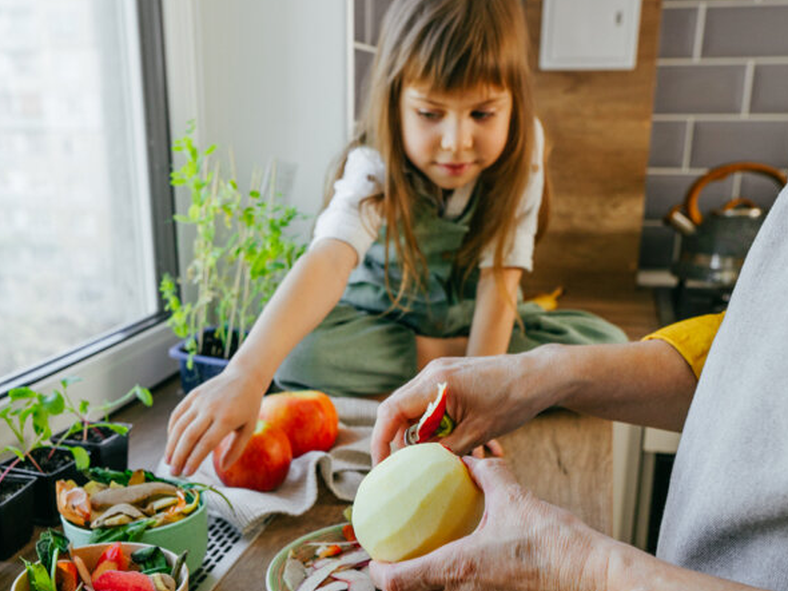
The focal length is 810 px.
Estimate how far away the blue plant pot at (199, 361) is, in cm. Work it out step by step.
Edge pixels: (177, 370), (224, 347)
Physical span ≈ 7.9 cm
Span in the image = sqrt((224 - 177)^2 + (370 - 347)^2) = 52 px
Depth = focal length * physical span / span in the image = 810 * 7.9 / 52 = 123.1 cm
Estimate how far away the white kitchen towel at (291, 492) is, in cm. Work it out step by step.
Edge pixels: (196, 482), (374, 401)
Physical span ≈ 22.1 cm
Span in the image = sqrt((374 - 196)^2 + (482 - 401)^2) = 196 px
Depth = focal length * physical span / span in the image = 810 * 22.1 / 196 = 91.3 cm
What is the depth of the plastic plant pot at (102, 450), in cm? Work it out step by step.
Edge pixels: (64, 441), (130, 441)
Physical span ≈ 7.7 cm
Span in the image = 130 - 64 = 66 px
Depth = focal length * physical span / span in the image = 810 * 7.7 / 66 = 94.5 cm
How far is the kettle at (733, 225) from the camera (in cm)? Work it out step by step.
Edge pixels: (745, 161), (681, 287)
Physical span ≈ 29.7 cm
Span in the image = sqrt((745 - 681)^2 + (287 - 161)^2) = 141 px
Depth = focal length * physical span / span in the image = 810 * 29.7 / 141 = 170.6 cm
